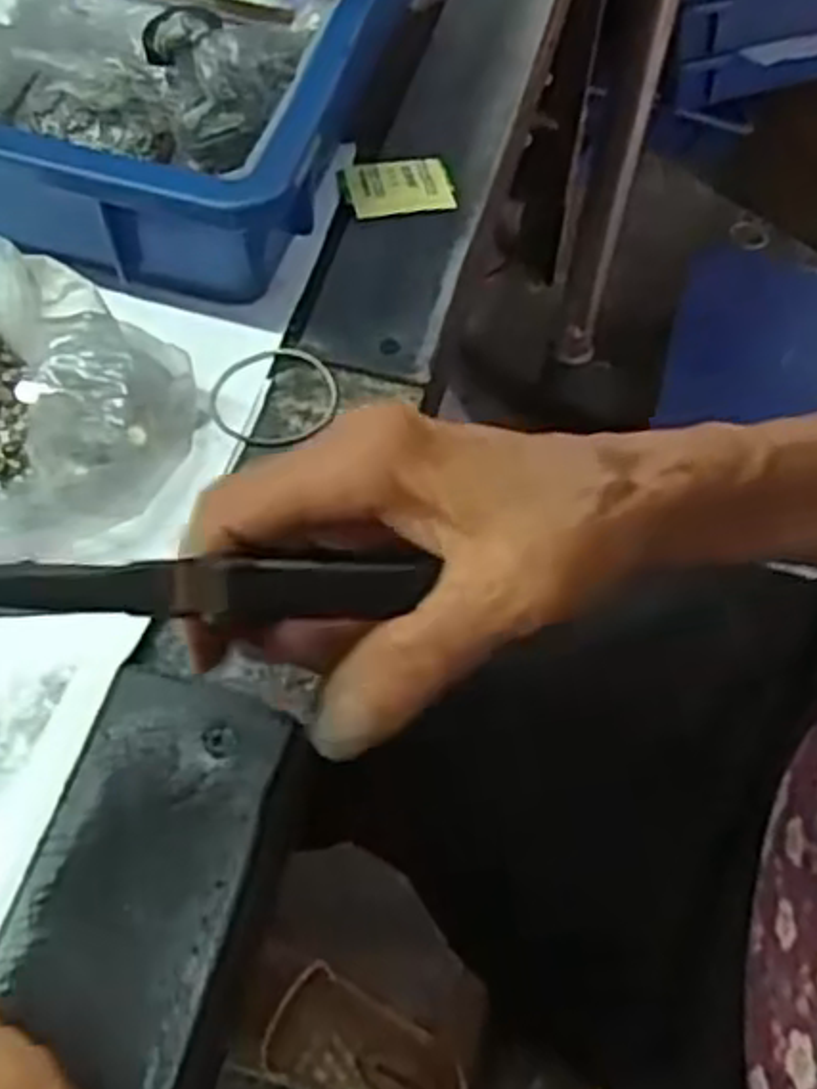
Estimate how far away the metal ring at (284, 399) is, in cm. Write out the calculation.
Edges: (208, 399), (343, 399)
Real size ≈ 5.0 cm
Size in pixels = 343 − 208 = 135 px
Focal length ≈ 1130 px
Distance = focal length × real size / size in pixels = 1130 × 5.0 / 135 = 41.9 cm
